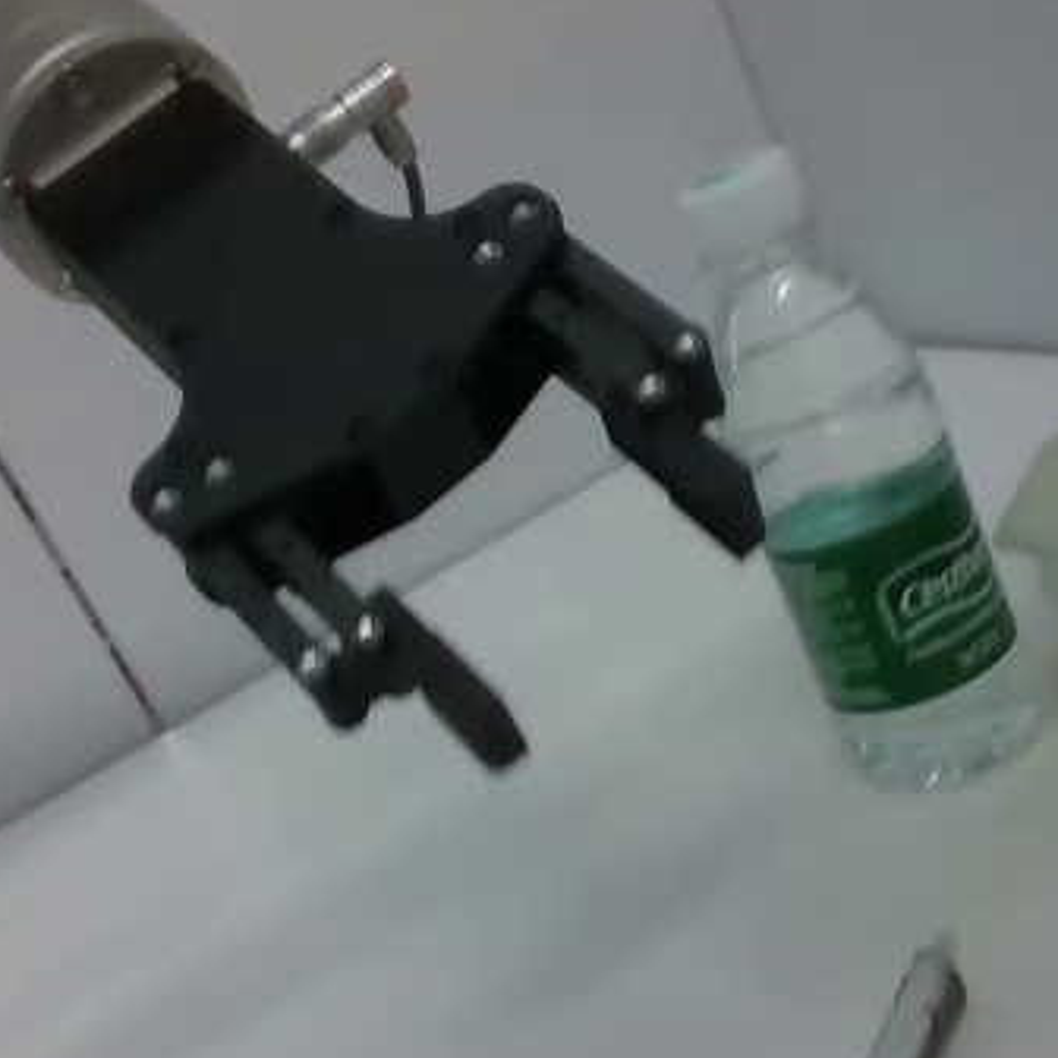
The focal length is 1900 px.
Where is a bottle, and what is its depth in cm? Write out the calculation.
Location: (867, 517)
Endpoints: (735, 166), (964, 779)
Size in pixels = sqrt((964 - 735)**2 + (779 - 166)**2) = 654 px
Real size ~ 18.2 cm
Depth = focal length * real size / size in pixels = 1900 * 18.2 / 654 = 52.9 cm
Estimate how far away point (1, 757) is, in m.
0.863
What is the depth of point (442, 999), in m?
0.562
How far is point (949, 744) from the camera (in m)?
0.540
